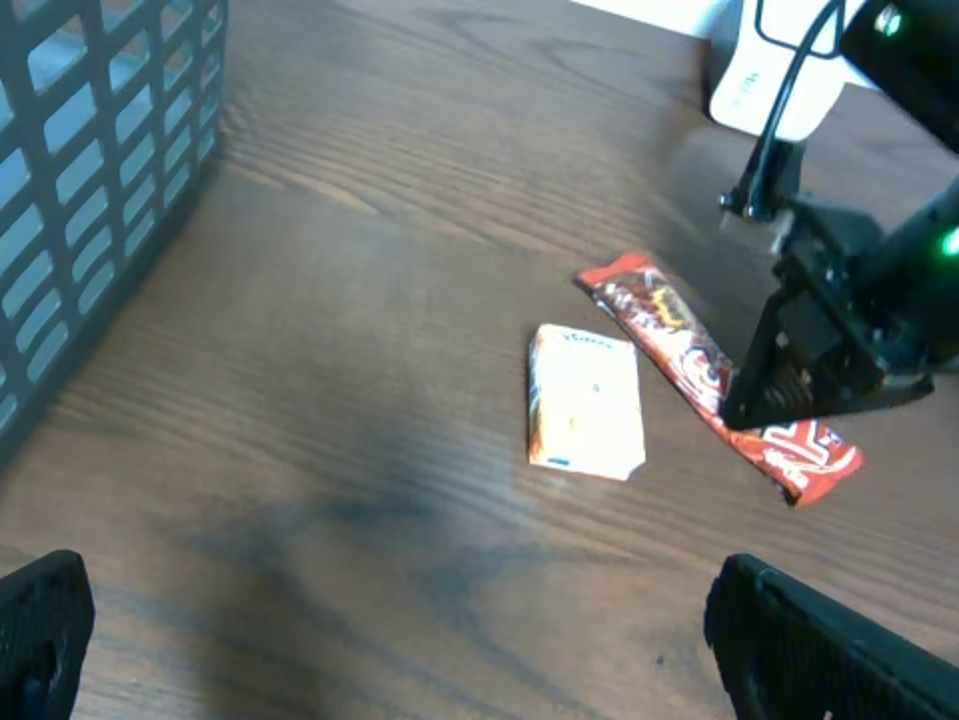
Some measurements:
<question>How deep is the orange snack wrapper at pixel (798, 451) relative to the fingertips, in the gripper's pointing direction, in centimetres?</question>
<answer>21.9 cm.</answer>
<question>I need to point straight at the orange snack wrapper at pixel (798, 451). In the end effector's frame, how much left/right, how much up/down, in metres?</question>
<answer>0.215 m to the right and 0.122 m down.</answer>
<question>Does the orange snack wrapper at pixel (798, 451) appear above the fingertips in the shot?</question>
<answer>Yes.</answer>
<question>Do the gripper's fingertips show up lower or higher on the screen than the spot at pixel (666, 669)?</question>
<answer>Higher.</answer>
